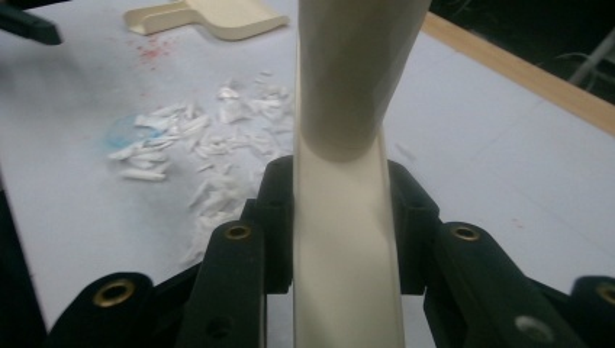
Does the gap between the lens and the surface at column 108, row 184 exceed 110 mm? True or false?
True.
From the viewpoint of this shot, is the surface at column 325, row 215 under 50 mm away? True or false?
False.
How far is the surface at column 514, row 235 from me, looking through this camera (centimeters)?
Approximately 25.1 cm.
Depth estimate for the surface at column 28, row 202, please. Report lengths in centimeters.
Approximately 24.5 cm.
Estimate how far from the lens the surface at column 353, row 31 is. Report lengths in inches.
Approximately 2.5 in.
